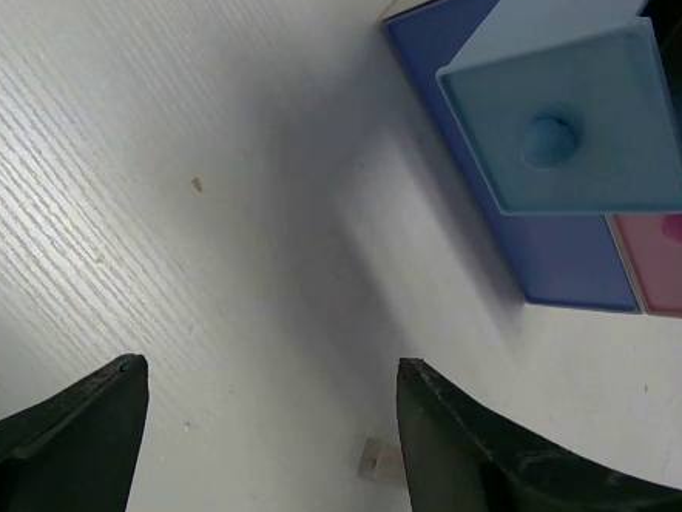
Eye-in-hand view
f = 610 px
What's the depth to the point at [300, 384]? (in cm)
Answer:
The point at [300, 384] sits about 30.1 cm away.
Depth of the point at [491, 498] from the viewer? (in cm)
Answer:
Looks like 7.6 cm.
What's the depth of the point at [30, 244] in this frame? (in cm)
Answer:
It's 21.2 cm away.
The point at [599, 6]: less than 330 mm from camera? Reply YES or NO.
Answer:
YES
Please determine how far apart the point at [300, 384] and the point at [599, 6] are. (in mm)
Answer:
approx 201 mm
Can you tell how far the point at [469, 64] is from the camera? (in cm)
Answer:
I'd estimate 23.3 cm.
